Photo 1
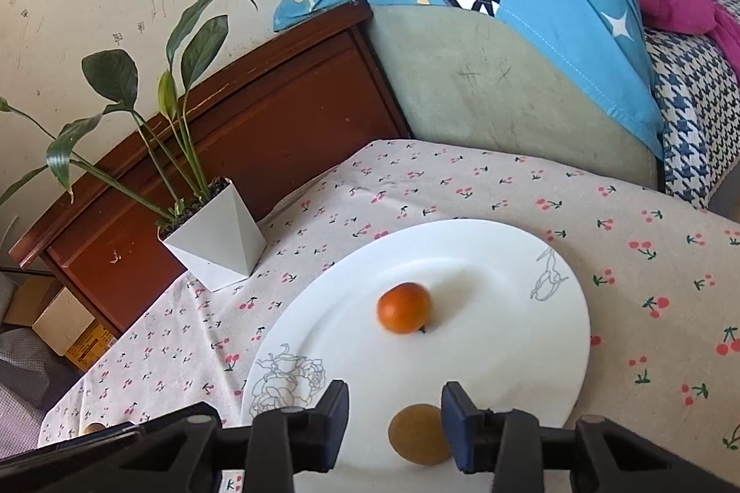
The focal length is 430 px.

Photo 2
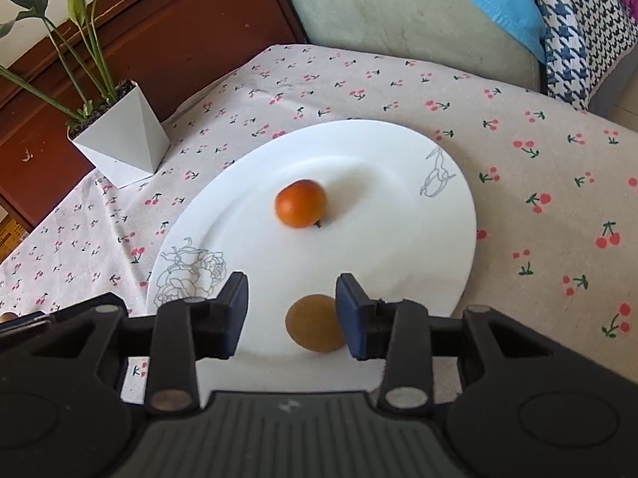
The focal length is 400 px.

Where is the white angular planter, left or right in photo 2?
left
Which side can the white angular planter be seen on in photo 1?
left
